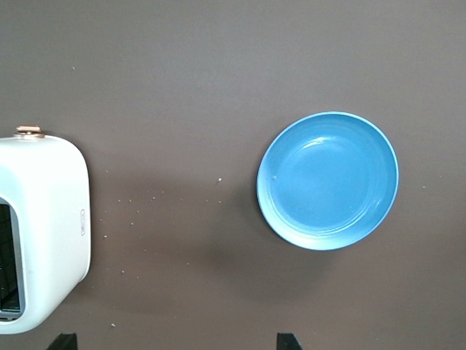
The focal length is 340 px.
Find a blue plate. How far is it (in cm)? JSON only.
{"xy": [327, 180], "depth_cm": 49.3}
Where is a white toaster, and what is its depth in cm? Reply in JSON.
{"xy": [49, 226], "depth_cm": 37.8}
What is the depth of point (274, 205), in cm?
50.0
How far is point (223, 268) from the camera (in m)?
0.539
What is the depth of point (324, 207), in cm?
50.2
